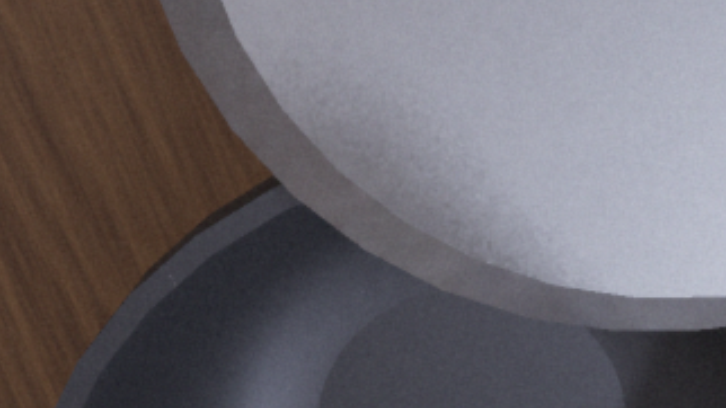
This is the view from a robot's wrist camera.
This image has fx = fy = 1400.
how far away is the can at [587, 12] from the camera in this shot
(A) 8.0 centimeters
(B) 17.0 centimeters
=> (A)
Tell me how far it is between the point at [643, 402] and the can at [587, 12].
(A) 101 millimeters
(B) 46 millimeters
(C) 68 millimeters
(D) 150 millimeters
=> (D)
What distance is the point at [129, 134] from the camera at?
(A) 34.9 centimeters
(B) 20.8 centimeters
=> (B)
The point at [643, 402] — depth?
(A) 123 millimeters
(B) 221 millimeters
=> (B)
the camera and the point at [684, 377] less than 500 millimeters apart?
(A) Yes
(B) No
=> (A)
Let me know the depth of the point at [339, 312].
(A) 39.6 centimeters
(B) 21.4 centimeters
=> (B)
